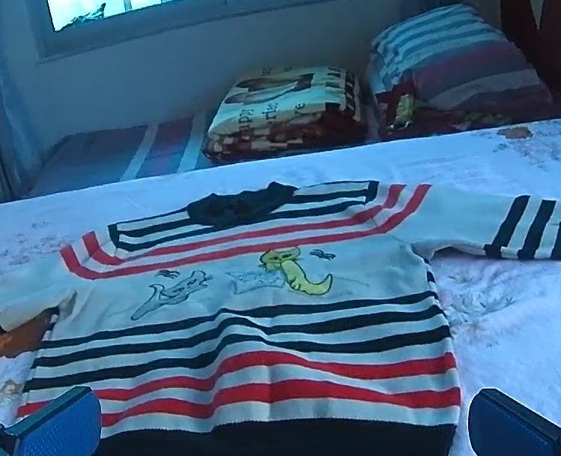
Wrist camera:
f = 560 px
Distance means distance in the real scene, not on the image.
the spot at [16, 127] to the spot at [61, 29] straight line: 0.48m
depth reading for the spot at [3, 142]: 2.25m
the spot at [365, 240] range from camera: 0.68m
distant one of the spot at [510, 386], the spot at [249, 75]: the spot at [249, 75]
measured depth of the spot at [91, 262]: 0.75m
